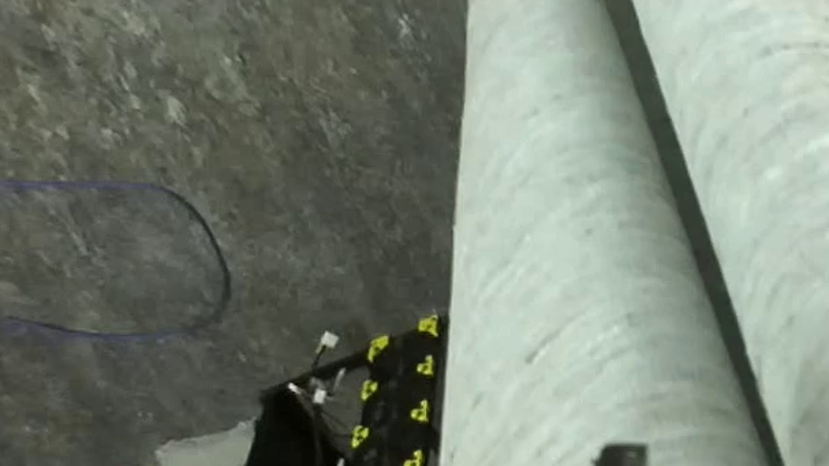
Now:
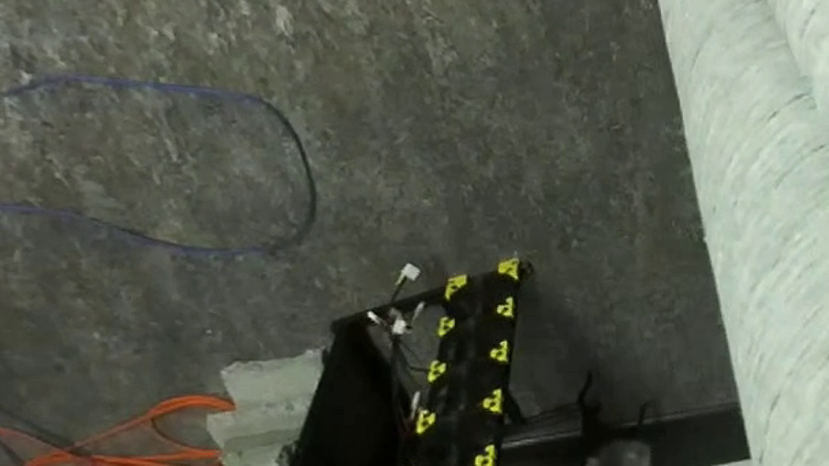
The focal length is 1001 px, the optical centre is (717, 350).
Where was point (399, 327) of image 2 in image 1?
[320, 396]
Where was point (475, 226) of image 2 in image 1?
[391, 288]
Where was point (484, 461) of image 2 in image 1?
out of view
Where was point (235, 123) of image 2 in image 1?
[140, 212]
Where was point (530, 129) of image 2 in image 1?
[432, 191]
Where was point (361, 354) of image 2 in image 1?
[292, 421]
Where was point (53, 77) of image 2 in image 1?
out of view
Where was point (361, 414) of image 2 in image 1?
out of view
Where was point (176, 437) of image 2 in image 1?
out of view
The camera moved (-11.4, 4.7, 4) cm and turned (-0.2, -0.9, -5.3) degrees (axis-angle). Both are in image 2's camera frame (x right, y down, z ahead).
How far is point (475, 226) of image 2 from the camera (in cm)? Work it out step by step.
Match in image 1: (391, 288)
Lens distortion: small
Without the rotation = (391, 288) rotated by (0.2, 0.9, 5.3) degrees = (415, 256)
Shift in x = 415 - 475 = -60 px
Pixels from centre = 415 - 717 = -302 px
Depth = (focal length * move right - pixels from centre * move ahead) / shift = (1001 * (-11.4) - (-302) * 4) / (-60) = (-11411.4 - (-1208)) / (-60) = -10203.4 / (-60) = 170.1 cm
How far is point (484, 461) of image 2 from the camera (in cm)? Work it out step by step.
Match in image 1: out of view, so can't triangulate
Depth: about 135.4 cm
